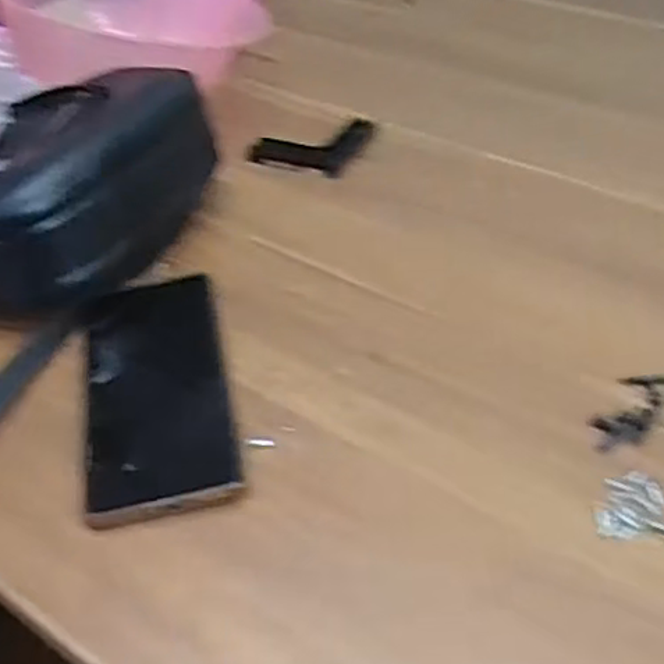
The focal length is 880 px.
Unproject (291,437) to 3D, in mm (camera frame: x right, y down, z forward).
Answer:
(-20, 52, 432)

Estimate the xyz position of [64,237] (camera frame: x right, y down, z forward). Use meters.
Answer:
(-0.150, -0.053, 0.494)

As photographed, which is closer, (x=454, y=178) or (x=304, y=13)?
(x=454, y=178)

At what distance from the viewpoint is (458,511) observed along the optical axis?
0.395m

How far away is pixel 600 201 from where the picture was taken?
589mm

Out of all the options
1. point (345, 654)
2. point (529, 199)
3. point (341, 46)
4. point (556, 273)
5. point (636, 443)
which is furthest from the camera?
point (341, 46)

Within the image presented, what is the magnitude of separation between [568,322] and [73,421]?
0.882 ft

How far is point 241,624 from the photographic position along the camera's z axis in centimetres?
35.8

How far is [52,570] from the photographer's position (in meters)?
0.383

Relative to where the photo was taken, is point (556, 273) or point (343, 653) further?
point (556, 273)

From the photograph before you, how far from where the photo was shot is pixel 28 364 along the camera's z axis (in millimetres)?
474

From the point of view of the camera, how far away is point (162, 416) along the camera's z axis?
83.2cm

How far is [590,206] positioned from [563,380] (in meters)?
0.181

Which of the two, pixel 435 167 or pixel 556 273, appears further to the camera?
pixel 435 167

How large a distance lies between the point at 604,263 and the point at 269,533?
272 mm

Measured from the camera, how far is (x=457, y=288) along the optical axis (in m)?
0.512

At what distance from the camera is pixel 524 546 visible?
378 millimetres

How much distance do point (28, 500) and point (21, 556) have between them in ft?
0.111

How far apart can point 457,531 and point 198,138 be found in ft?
1.000

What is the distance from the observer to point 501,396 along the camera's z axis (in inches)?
17.28

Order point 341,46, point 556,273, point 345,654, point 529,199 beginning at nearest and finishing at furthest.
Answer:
point 345,654 → point 556,273 → point 529,199 → point 341,46

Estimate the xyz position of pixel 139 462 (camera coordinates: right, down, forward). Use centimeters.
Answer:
(-17.9, 12.2, 82.2)

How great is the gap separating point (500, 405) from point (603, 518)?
3.00 inches
